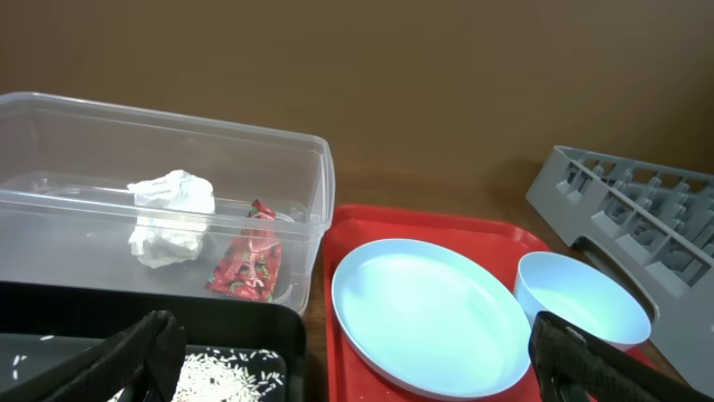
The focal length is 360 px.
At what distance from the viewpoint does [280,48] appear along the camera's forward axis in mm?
530

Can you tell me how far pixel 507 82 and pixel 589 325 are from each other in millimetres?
393

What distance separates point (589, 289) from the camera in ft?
1.253

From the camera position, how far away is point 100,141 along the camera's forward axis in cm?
38.0

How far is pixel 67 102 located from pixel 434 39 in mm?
471

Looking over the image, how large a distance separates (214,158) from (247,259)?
13.9 cm

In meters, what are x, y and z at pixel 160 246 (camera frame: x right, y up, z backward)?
(-0.175, -0.039, -0.318)

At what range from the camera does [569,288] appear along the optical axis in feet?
1.281

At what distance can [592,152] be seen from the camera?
619mm

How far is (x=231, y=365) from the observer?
261 mm

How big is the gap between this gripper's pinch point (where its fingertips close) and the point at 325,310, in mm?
246

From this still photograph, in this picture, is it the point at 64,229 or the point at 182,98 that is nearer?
the point at 64,229

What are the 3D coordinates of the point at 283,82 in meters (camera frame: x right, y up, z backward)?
(-0.114, 0.184, -0.556)

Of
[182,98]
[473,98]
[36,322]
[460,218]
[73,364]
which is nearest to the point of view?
[73,364]

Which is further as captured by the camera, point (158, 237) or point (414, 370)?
point (158, 237)

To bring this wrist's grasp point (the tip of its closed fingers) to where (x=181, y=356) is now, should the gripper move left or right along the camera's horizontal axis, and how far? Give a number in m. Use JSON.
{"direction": "left", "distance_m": 0.046}

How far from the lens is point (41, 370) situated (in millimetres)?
233

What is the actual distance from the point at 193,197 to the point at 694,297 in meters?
0.501

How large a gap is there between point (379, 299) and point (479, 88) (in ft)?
1.351

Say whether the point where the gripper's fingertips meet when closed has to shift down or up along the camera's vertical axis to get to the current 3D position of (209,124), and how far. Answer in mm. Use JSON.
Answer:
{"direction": "up", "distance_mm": 116}

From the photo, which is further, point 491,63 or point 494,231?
point 491,63

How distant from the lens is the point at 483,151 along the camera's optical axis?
65.2 centimetres

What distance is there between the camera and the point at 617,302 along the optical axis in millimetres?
362

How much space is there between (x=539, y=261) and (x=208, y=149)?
37.5cm

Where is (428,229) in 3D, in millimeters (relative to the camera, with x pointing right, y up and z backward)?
(94, -36, -482)

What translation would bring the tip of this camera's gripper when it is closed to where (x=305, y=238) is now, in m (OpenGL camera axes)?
(-0.038, 0.007, -0.171)

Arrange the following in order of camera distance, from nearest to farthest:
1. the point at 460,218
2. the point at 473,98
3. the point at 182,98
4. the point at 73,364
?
the point at 73,364
the point at 460,218
the point at 182,98
the point at 473,98
